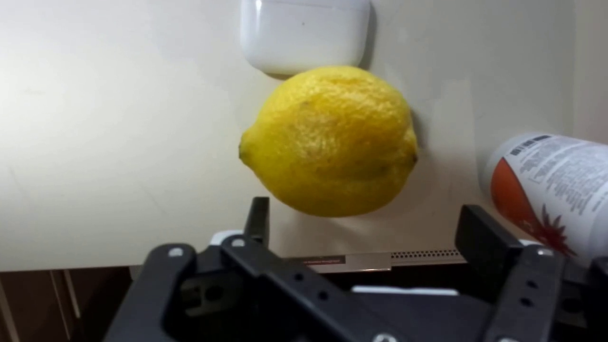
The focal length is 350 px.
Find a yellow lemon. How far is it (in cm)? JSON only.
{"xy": [330, 142], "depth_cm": 13.2}
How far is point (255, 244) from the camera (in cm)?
11.5
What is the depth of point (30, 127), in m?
0.19
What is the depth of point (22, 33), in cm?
17.8
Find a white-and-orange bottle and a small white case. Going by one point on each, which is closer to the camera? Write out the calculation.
White-and-orange bottle: at (555, 190), depth: about 13.3 cm
Small white case: at (304, 38), depth: about 16.1 cm
Comparison: 13.3 < 16.1
Closer to the camera: white-and-orange bottle
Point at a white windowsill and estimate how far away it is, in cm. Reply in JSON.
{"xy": [119, 166], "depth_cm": 19.5}
